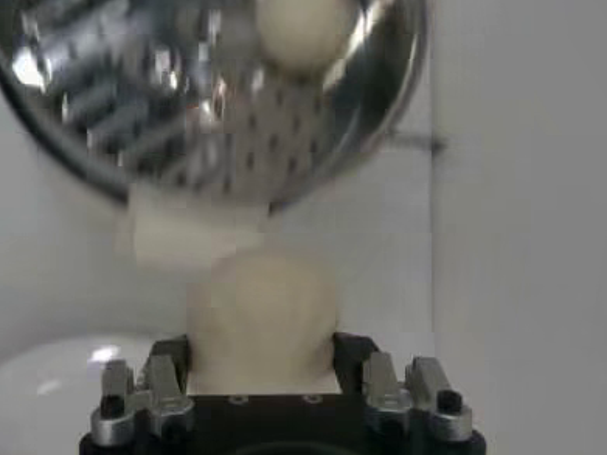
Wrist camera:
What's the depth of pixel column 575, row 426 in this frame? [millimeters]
431 millimeters
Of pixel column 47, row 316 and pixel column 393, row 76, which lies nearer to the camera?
pixel column 393, row 76
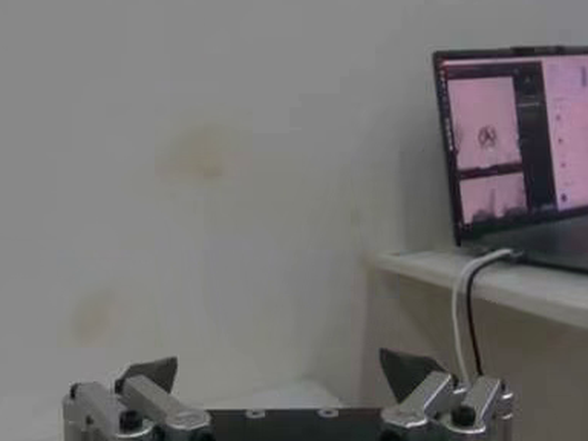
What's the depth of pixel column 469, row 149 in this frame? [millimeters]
679 millimeters
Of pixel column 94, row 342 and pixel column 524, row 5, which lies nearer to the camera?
pixel column 94, row 342
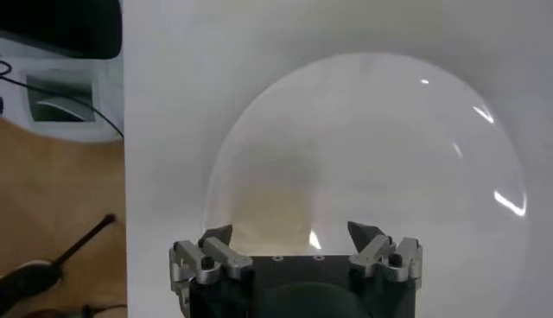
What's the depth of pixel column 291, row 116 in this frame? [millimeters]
268 millimeters
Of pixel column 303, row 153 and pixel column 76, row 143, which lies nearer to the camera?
pixel column 303, row 153
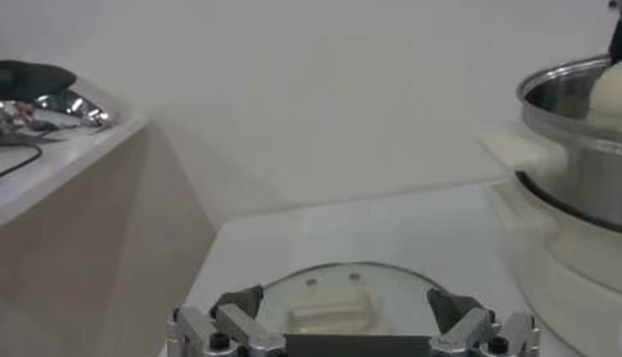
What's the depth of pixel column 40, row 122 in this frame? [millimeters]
609 millimeters
